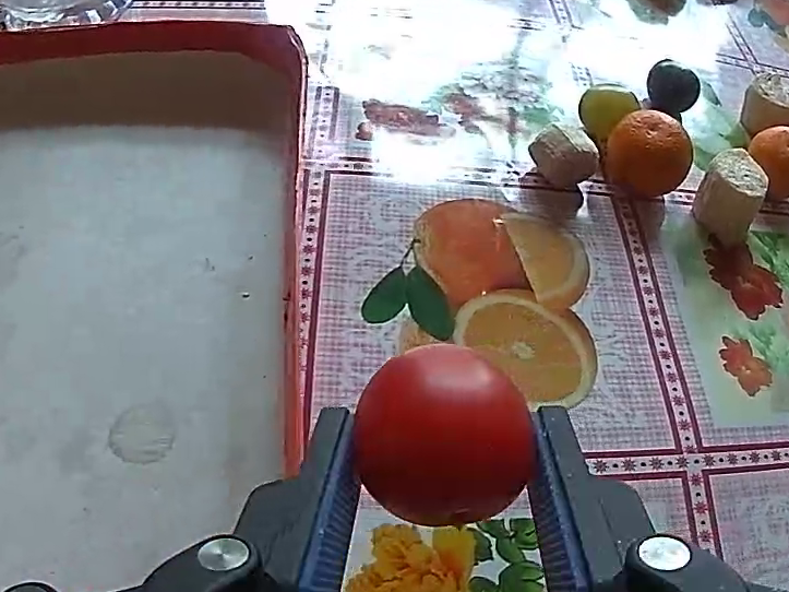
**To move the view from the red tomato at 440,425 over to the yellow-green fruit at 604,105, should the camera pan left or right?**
right

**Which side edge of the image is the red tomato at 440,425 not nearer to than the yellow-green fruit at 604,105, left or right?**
right

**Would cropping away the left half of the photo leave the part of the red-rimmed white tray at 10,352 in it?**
no

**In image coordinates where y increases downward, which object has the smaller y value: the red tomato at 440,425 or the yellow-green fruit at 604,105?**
the yellow-green fruit

